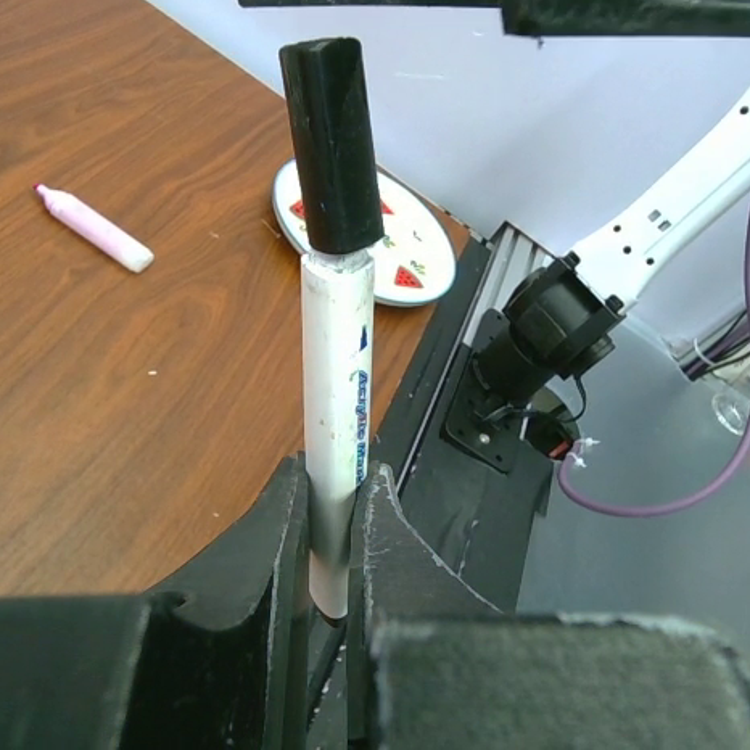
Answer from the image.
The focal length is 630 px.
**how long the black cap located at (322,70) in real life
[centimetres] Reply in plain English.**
3.0 centimetres.

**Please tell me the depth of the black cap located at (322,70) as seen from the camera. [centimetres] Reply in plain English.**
Looks like 8.6 centimetres.

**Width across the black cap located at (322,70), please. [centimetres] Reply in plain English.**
Probably around 1.2 centimetres.

